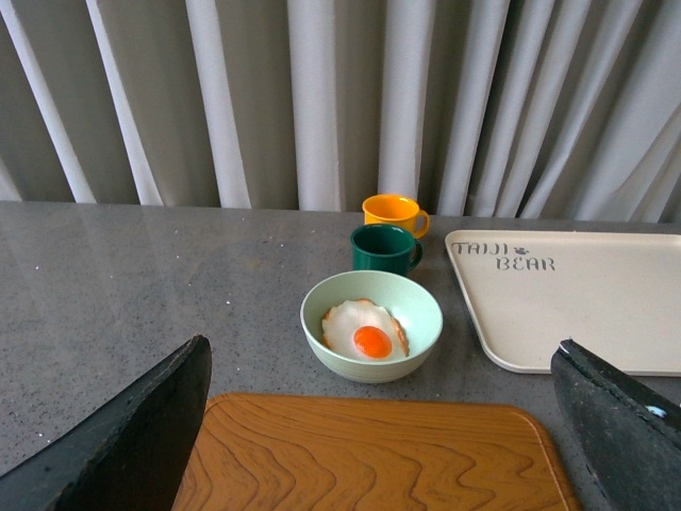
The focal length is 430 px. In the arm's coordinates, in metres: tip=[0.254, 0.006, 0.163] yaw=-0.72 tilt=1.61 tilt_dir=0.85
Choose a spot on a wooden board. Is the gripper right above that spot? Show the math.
Wooden board: at (268, 451)
Where the gripper would land: below the image
Gap right in the image ≈ -0.057 m
Gap up in the image ≈ 0.136 m
Image right, in the arm's axes = (cos(yaw), sin(yaw)) = (cos(-0.72), sin(-0.72)) = (0.752, -0.659)
Image up, in the arm's axes = (-sin(yaw), cos(yaw)) = (0.659, 0.752)
Move = gap right × image right + gap up × image up = -0.057 × (0.752, -0.659) + 0.136 × (0.659, 0.752) = (0.047, 0.140) m
Target = tip + move = (0.254, 0.006) + (0.047, 0.140) = (0.301, 0.146) m
Length of the move = √(0.047² + 0.140²) = 0.148 m
Lined up (within 0.02 m)? 0.148 ≥ 0.02, so no
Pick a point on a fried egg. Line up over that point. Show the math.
Fried egg: at (360, 330)
Where the gripper would land: below the image
Gap right in the image ≈ 0.016 m
Gap up in the image ≈ 0.255 m
Image right, in the arm's axes = (cos(yaw), sin(yaw)) = (cos(-0.72), sin(-0.72)) = (0.752, -0.659)
Image up, in the arm's axes = (-sin(yaw), cos(yaw)) = (0.659, 0.752)
Move = gap right × image right + gap up × image up = 0.016 × (0.752, -0.659) + 0.255 × (0.659, 0.752) = (0.180, 0.181) m
Target = tip + move = (0.254, 0.006) + (0.180, 0.181) = (0.434, 0.187) m
Length of the move = √(0.180² + 0.181²) = 0.255 m
Lined up to begin with (within 0.02 m)? 0.255 ≥ 0.02, so no
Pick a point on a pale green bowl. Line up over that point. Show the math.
Pale green bowl: at (412, 306)
Where the gripper would land: below the image
Gap right in the image ≈ 0.070 m
Gap up in the image ≈ 0.283 m
Image right, in the arm's axes = (cos(yaw), sin(yaw)) = (cos(-0.72), sin(-0.72)) = (0.752, -0.659)
Image up, in the arm's axes = (-sin(yaw), cos(yaw)) = (0.659, 0.752)
Move = gap right × image right + gap up × image up = 0.070 × (0.752, -0.659) + 0.283 × (0.659, 0.752) = (0.239, 0.167) m
Target = tip + move = (0.254, 0.006) + (0.239, 0.167) = (0.493, 0.173) m
Length of the move = √(0.239² + 0.167²) = 0.292 m
Lined up to begin with (within 0.02 m)? 0.292 ≥ 0.02, so no
